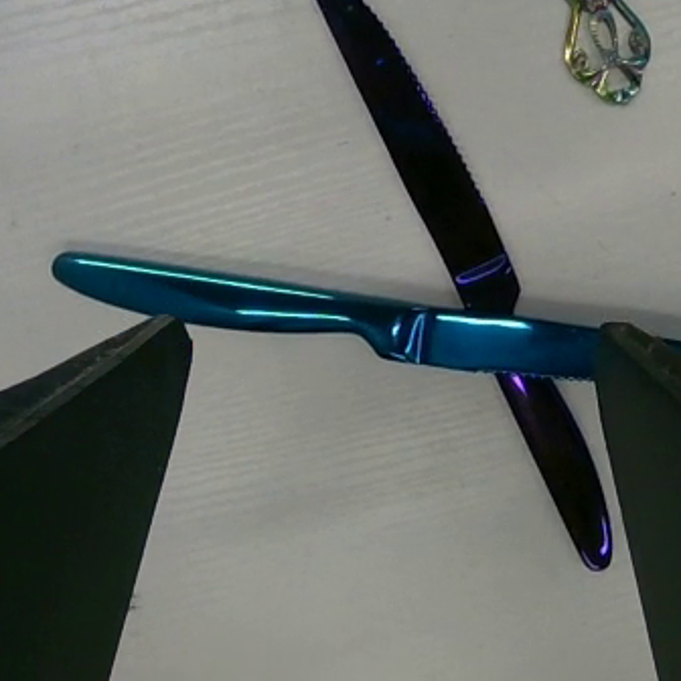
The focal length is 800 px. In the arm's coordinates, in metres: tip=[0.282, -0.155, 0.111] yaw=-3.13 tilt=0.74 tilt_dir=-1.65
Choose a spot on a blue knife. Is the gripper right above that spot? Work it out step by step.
Blue knife: pixel (408, 333)
Where the gripper would land: (376, 255)
Gap right in the picture ≈ 0.010 m
Gap up in the picture ≈ -0.024 m
Picture right, in the arm's axes = (cos(yaw), sin(yaw)) = (cos(-3.13), sin(-3.13)) = (-1.000, -0.012)
Picture up, in the arm's axes = (-sin(yaw), cos(yaw)) = (0.012, -1.000)
Move = gap right × picture right + gap up × picture up = 0.010 × (-1.000, -0.012) + (-0.024) × (0.012, -1.000) = (-0.010, 0.024) m
New position = tip + move = (0.282, -0.155) + (-0.010, 0.024) = (0.272, -0.131) m
Distance to move = √((-0.010)² + 0.024²) = 0.026 m
Lined up (within 0.02 m)? 0.026 ≥ 0.02, so no
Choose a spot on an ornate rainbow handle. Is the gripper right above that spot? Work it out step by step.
Ornate rainbow handle: pixel (604, 51)
Where the gripper would land: (376, 255)
Gap right in the picture ≈ 0.068 m
Gap up in the picture ≈ 0.062 m
Picture right, in the arm's axes = (cos(yaw), sin(yaw)) = (cos(-3.13), sin(-3.13)) = (-1.000, -0.012)
Picture up, in the arm's axes = (-sin(yaw), cos(yaw)) = (0.012, -1.000)
Move = gap right × picture right + gap up × picture up = 0.068 × (-1.000, -0.012) + 0.062 × (0.012, -1.000) = (-0.067, -0.063) m
New position = tip + move = (0.282, -0.155) + (-0.067, -0.063) = (0.215, -0.218) m
Distance to move = √((-0.067)² + (-0.063)²) = 0.092 m
Lined up (within 0.02 m)? 0.092 ≥ 0.02, so no
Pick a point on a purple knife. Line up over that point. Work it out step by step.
Purple knife: pixel (434, 173)
Where the gripper would land: (376, 255)
Gap right in the picture ≈ 0.017 m
Gap up in the picture ≈ 0.026 m
Picture right, in the arm's axes = (cos(yaw), sin(yaw)) = (cos(-3.13), sin(-3.13)) = (-1.000, -0.012)
Picture up, in the arm's axes = (-sin(yaw), cos(yaw)) = (0.012, -1.000)
Move = gap right × picture right + gap up × picture up = 0.017 × (-1.000, -0.012) + 0.026 × (0.012, -1.000) = (-0.017, -0.026) m
New position = tip + move = (0.282, -0.155) + (-0.017, -0.026) = (0.265, -0.181) m
Distance to move = √((-0.017)² + (-0.026)²) = 0.031 m
Lined up before the move (within 0.02 m)? 0.031 ≥ 0.02, so no
